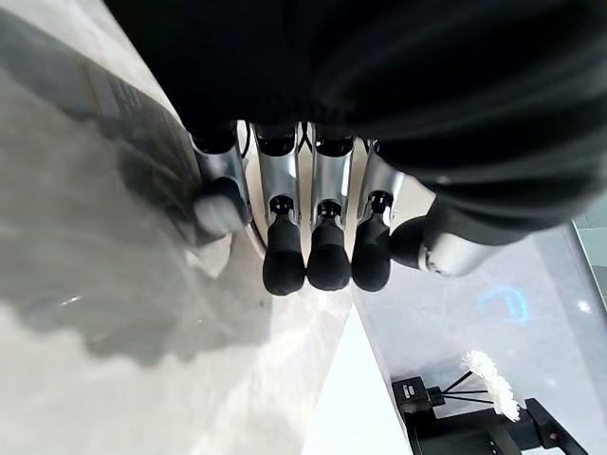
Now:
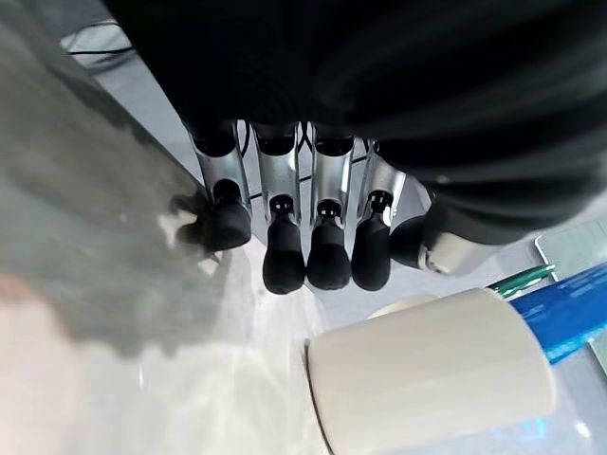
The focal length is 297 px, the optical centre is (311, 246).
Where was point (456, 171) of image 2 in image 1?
on the gripper
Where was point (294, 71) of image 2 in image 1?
on the gripper
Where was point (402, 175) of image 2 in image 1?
on the gripper
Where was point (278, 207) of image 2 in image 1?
on the gripper
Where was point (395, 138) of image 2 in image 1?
on the gripper
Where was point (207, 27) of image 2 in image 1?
on the gripper
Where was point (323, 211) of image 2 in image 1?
on the gripper
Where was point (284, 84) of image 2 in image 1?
on the gripper
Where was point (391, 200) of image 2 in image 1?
on the gripper
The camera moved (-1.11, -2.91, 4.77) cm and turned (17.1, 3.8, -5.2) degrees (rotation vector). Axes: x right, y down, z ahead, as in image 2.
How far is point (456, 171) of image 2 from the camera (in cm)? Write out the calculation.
Same point in image 1: it moves with the camera, so can't triangulate
Depth: about 6.4 cm
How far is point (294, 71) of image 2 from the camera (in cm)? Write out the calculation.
Same point in image 1: it moves with the camera, so can't triangulate
Depth: about 6.1 cm
